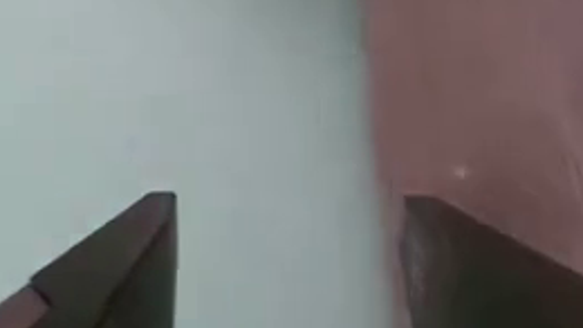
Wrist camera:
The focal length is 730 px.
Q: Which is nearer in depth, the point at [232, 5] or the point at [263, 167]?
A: the point at [263, 167]
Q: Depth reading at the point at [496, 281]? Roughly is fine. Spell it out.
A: three inches
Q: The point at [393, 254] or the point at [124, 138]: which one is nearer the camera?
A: the point at [393, 254]
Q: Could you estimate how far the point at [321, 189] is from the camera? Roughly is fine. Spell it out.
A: nine inches
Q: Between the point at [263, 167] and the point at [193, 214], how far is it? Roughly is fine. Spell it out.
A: one inch
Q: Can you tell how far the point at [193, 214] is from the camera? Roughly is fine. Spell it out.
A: nine inches
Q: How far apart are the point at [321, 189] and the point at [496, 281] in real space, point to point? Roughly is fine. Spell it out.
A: five inches
